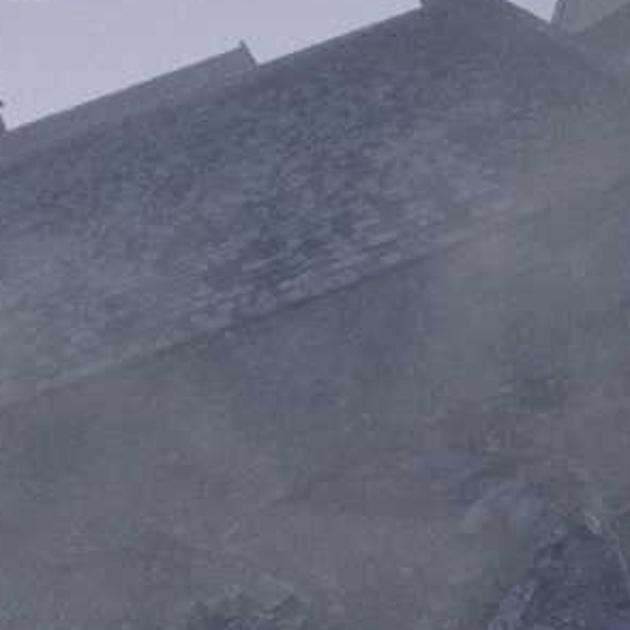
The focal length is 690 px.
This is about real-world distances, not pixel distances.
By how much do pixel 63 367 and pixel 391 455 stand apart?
21.8 ft

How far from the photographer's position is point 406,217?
48.6ft

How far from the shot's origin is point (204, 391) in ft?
44.4

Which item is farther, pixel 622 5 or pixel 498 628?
pixel 622 5

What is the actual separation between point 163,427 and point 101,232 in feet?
17.0

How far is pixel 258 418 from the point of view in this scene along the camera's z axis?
45.2 ft

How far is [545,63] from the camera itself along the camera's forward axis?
58.6 ft

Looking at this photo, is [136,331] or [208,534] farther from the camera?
[136,331]

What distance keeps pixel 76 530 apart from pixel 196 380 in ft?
12.4

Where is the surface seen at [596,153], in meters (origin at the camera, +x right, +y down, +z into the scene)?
(5.73, -3.43, 15.24)

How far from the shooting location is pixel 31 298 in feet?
47.4

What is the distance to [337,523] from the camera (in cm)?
876

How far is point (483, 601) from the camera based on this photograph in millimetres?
6795

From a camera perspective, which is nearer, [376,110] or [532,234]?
[532,234]

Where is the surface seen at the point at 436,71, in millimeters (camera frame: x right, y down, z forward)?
(3028, -6376, 18226)

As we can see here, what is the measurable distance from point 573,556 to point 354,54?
15.8 meters

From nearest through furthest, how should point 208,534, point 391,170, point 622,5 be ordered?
1. point 208,534
2. point 391,170
3. point 622,5

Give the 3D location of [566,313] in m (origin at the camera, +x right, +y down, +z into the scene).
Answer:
(4.96, -0.08, 14.93)

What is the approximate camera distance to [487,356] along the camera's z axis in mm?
14648

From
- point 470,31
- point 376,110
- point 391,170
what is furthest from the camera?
point 470,31

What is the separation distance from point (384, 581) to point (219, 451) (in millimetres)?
6582

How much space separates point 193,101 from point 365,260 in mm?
8344

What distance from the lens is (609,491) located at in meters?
7.83
